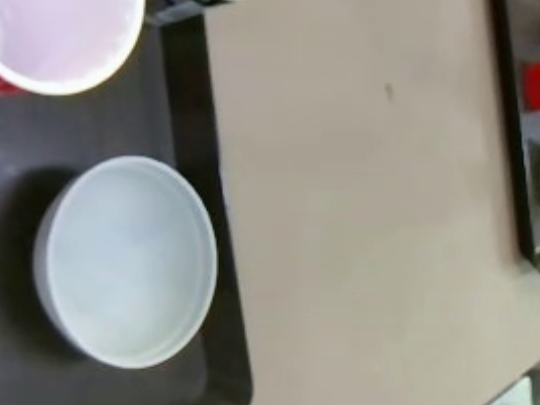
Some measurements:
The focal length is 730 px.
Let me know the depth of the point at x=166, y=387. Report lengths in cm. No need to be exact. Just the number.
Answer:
47
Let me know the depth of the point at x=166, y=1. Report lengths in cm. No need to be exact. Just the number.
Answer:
46
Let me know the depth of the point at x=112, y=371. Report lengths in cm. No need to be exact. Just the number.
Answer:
44
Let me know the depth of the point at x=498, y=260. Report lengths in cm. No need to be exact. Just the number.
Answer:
83
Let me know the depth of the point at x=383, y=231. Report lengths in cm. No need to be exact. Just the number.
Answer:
66
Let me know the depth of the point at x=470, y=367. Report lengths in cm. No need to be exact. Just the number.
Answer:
77
